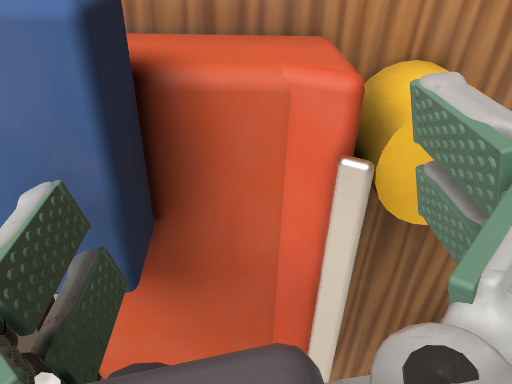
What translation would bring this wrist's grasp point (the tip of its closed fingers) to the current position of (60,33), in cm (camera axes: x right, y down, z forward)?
(-5.9, -5.1, -1.2)

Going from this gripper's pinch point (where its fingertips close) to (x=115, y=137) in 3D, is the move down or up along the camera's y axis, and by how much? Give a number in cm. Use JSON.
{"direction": "up", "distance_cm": 2.3}

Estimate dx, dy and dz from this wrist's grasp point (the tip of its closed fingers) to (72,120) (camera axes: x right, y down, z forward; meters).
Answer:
(-0.063, -0.027, 0.004)

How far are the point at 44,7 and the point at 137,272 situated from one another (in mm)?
117

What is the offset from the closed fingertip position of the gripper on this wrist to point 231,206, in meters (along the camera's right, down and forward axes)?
(-0.012, 0.007, 0.094)

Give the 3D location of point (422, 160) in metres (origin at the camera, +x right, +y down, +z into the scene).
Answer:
(0.097, -0.018, 0.231)

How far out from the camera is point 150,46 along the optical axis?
0.218 meters

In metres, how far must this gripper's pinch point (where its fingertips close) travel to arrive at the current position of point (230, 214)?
0.099

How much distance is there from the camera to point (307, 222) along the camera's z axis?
0.754 feet

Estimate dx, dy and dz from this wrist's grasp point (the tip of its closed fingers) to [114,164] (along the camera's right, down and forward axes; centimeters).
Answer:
(-5.3, -1.2, 1.9)

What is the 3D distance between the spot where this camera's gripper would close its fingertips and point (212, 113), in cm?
7.7

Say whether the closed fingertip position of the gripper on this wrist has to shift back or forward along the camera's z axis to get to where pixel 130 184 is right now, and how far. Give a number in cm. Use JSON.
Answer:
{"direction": "forward", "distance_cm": 4.1}

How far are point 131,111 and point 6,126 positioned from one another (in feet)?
0.171

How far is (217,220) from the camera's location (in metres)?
0.236

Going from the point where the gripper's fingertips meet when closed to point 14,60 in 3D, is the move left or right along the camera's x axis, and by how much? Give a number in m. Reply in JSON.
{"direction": "left", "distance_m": 0.076}

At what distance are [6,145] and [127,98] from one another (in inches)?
2.00

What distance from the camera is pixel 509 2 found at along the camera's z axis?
256 mm

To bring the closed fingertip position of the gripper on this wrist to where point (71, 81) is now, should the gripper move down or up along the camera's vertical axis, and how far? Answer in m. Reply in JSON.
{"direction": "up", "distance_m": 0.038}

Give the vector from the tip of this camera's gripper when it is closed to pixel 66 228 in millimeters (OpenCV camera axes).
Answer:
(-58, 10, -11)

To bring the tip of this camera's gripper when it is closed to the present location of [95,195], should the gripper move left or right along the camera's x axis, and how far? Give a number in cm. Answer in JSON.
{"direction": "left", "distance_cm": 6.2}
